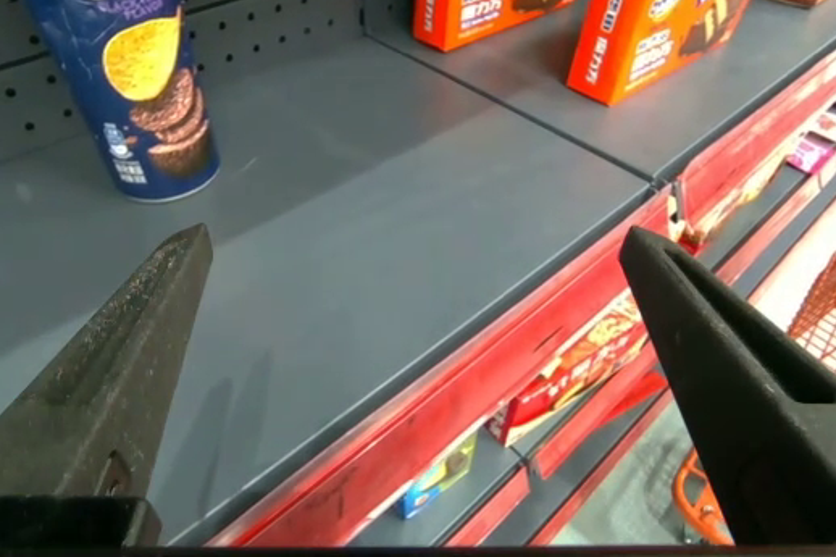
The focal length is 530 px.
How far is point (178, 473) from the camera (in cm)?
20.5
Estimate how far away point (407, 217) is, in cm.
30.7
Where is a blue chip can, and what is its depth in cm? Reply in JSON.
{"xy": [110, 16], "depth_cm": 24.6}
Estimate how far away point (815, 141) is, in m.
0.997
